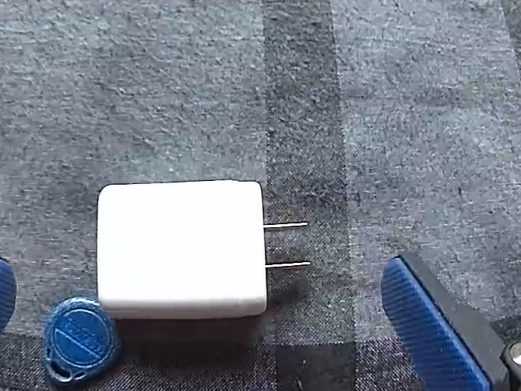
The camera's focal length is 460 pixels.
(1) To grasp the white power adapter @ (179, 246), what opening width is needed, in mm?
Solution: The white power adapter @ (179, 246): about 50 millimeters.
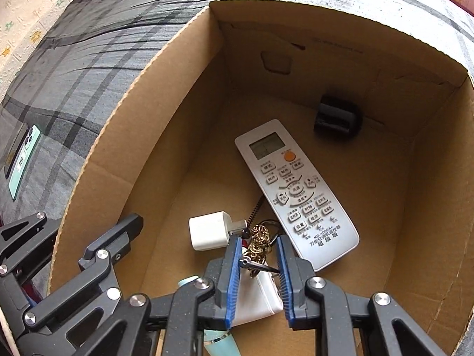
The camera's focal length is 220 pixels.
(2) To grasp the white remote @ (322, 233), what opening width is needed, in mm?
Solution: The white remote @ (322, 233): about 46 millimeters.
